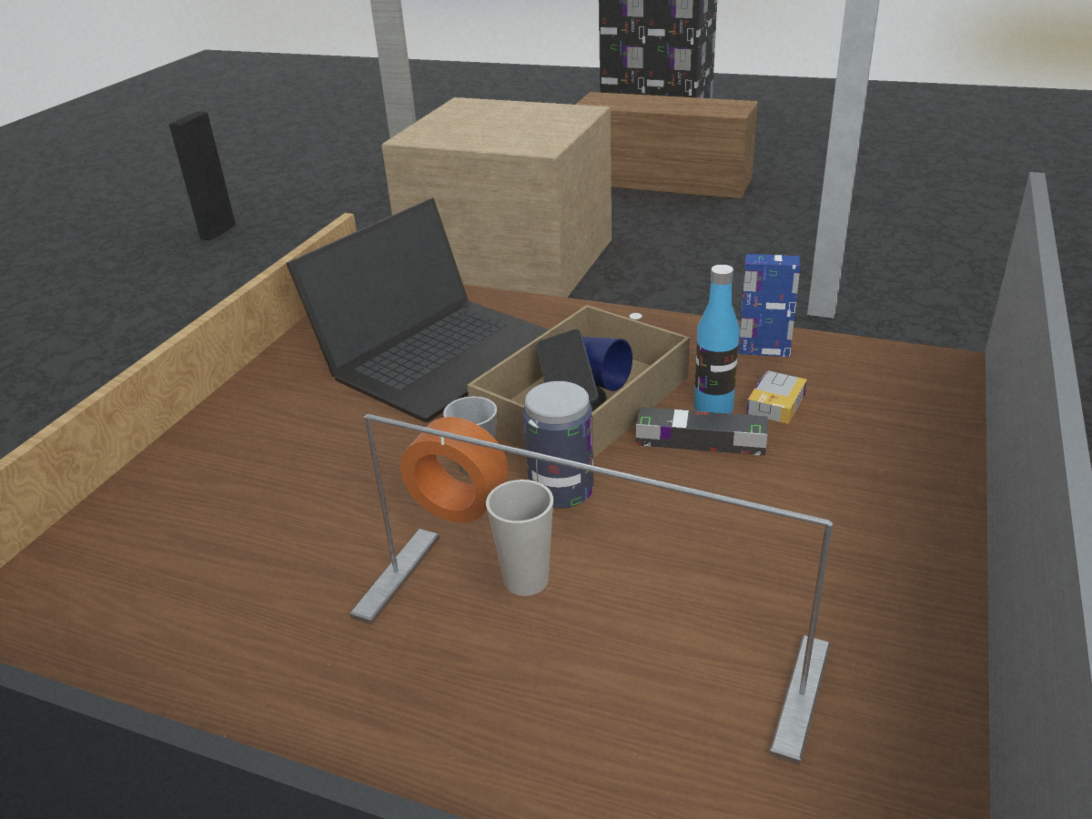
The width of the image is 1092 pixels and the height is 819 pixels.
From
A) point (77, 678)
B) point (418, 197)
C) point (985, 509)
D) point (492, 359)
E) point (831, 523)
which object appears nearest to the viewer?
point (831, 523)

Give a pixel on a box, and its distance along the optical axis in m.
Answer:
[776,397], 1.388 m

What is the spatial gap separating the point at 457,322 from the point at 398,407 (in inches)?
10.60

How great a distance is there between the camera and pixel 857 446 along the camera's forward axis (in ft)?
4.345

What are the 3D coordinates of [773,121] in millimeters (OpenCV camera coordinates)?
(1182, -1493, 4809)

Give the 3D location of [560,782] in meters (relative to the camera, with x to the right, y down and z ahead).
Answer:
(0.014, 0.362, 0.902)

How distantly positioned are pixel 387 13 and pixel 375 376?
292.6cm

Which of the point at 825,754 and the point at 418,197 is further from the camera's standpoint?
the point at 418,197

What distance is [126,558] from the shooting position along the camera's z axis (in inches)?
47.35

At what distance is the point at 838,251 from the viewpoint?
2927 millimetres

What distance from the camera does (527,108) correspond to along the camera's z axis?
3401 mm

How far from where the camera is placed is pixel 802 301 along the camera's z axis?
3168 millimetres

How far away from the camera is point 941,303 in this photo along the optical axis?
10.201 ft

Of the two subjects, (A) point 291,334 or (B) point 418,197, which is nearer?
(A) point 291,334

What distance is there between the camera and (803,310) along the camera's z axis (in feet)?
10.216

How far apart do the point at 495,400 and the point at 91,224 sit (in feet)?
11.281

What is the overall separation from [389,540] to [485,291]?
783mm

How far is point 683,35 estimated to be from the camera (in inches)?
169.82
